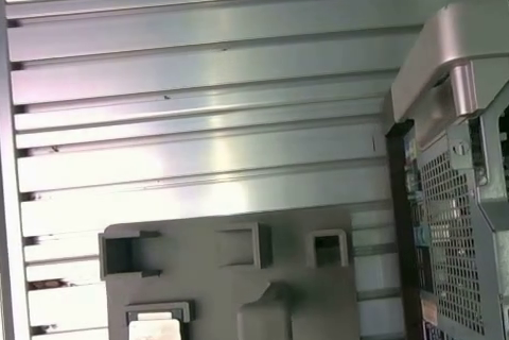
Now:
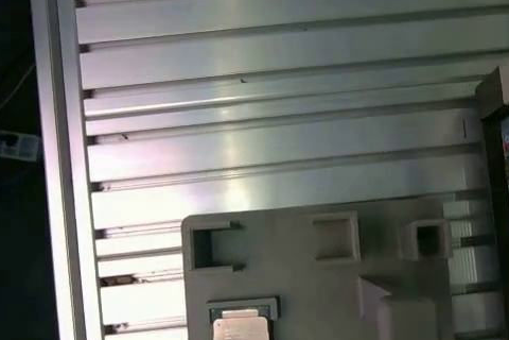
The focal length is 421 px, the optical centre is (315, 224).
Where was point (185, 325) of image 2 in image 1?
[106, 327]
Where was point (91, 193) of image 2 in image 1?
[21, 203]
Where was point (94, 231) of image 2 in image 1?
[24, 238]
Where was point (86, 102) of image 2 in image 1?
[17, 117]
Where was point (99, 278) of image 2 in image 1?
[27, 282]
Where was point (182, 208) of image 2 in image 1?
[109, 217]
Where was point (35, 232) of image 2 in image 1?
hidden
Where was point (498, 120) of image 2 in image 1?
[401, 136]
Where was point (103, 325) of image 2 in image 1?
[31, 326]
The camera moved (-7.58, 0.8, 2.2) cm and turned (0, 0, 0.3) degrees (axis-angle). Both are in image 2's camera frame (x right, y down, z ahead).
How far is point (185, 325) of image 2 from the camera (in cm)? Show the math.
Same point in image 1: (106, 327)
Lens distortion: small
Without the rotation = (106, 327) rotated by (0, 0, -0.3) degrees = (107, 328)
Disparity in x = 107 - 185 = -78 px
Pixels from centre = 107 - 315 = -208 px
Depth = (focal length * move right - pixels from centre * move ahead) / disparity = (421 * (-7.58) - (-208) * 2.2) / (-78) = (-3191.18 - (-457.6)) / (-78) = -2733.58 / (-78) = 35.0 cm
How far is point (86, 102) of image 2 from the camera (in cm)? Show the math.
Same point in image 1: (17, 117)
Lens distortion: too large to triangulate
Estimated depth ~ 35.1 cm
